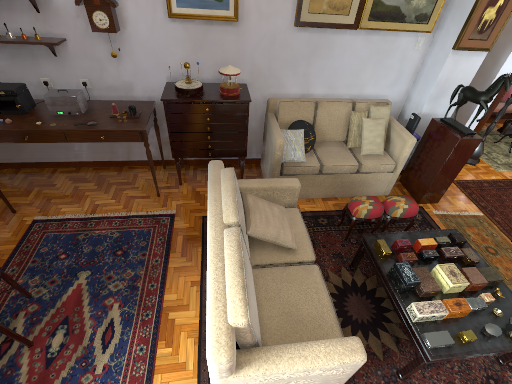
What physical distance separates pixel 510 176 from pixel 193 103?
4381 millimetres

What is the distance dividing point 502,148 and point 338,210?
3480 mm

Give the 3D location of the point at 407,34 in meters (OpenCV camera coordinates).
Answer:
(1.555, -1.617, 2.755)

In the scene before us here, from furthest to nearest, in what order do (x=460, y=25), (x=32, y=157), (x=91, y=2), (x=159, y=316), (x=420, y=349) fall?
(x=32, y=157) → (x=460, y=25) → (x=91, y=2) → (x=159, y=316) → (x=420, y=349)

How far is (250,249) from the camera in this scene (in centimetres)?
197.7

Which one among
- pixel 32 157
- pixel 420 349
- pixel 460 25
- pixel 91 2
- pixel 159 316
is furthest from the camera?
pixel 32 157

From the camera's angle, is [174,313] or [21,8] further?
[21,8]

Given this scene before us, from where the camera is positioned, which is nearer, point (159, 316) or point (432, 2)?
point (159, 316)

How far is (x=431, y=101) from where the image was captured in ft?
9.656

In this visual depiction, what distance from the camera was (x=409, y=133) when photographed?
282.5 cm

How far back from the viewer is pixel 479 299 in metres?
1.737

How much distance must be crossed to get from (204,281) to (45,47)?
254.5cm

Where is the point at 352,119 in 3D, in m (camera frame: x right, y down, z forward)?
(1.064, -0.799, 2.960)

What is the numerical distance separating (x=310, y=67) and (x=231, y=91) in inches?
36.89

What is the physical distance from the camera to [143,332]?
1924 mm

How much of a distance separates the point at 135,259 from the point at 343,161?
226.3 centimetres

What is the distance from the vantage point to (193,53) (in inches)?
103.21

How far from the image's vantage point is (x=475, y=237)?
9.305 ft

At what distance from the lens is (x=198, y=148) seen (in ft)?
9.205

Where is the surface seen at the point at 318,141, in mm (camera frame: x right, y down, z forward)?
(729, -589, 3130)

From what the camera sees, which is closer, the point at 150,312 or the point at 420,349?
the point at 420,349

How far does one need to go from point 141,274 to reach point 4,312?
94.3 centimetres

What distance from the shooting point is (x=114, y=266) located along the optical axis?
7.556ft
